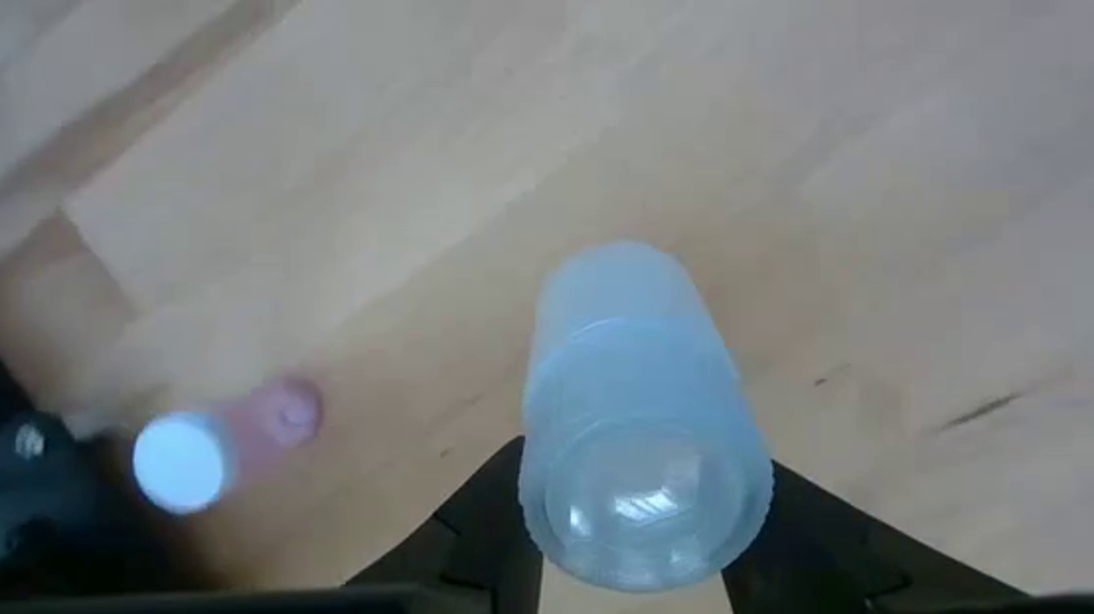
longest side of the pink bottle (cm): 6.8
the pink bottle width (cm): 2.4
